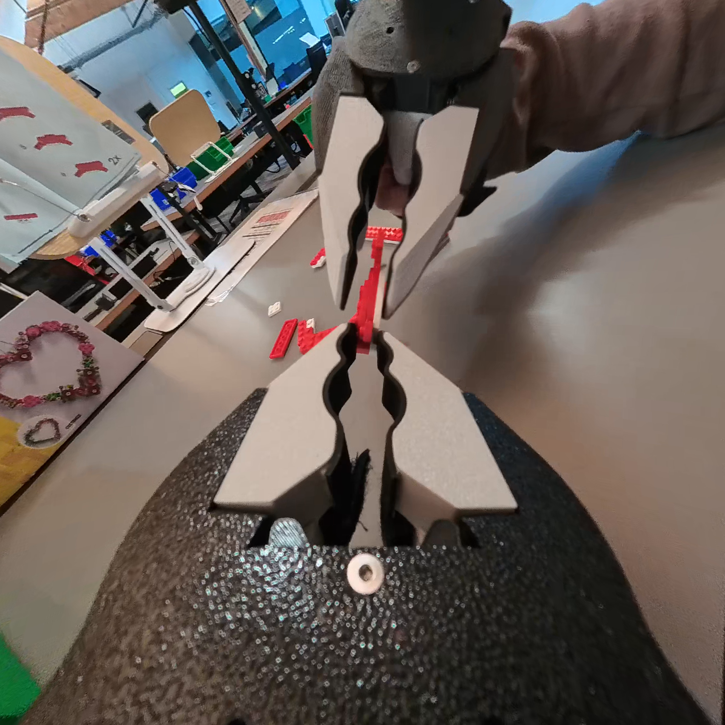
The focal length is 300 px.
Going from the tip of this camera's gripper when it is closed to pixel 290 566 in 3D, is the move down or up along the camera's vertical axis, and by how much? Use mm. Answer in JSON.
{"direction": "down", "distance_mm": 49}

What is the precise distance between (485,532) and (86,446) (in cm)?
48.9

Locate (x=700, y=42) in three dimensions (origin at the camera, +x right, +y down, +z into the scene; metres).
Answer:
(0.199, -0.188, 0.179)

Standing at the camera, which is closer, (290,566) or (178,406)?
(290,566)

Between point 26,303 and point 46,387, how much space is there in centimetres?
10.5

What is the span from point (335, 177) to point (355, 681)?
168 mm

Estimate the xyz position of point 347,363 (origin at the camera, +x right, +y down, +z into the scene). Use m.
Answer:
(-0.006, 0.001, 0.126)

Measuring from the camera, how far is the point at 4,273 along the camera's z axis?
11.253 feet

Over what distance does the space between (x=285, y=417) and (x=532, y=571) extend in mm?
64

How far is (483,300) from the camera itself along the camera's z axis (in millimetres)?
215

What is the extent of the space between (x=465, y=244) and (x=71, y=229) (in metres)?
0.469

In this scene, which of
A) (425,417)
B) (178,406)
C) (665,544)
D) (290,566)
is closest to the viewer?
(290,566)

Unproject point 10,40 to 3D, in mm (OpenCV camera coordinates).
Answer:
(-497, -454, 428)

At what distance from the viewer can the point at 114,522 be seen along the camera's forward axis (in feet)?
0.855

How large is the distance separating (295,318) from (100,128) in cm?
42.7

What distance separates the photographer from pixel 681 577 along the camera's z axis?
101 millimetres

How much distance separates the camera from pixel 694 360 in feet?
0.444

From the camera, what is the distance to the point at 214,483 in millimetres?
68

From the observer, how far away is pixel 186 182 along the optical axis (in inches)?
71.83

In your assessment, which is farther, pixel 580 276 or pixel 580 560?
pixel 580 276

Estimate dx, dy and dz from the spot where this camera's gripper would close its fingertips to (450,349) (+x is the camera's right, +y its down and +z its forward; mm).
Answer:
(59, 7, 51)

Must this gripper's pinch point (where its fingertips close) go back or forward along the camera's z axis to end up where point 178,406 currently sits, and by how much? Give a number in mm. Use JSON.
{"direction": "forward", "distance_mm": 177}

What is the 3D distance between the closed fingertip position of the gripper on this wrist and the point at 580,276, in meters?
0.146

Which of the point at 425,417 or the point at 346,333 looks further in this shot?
the point at 346,333

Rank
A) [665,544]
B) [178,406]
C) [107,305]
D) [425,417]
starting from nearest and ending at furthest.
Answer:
1. [425,417]
2. [665,544]
3. [178,406]
4. [107,305]

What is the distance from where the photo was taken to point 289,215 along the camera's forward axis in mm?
552

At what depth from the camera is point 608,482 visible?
0.125 metres
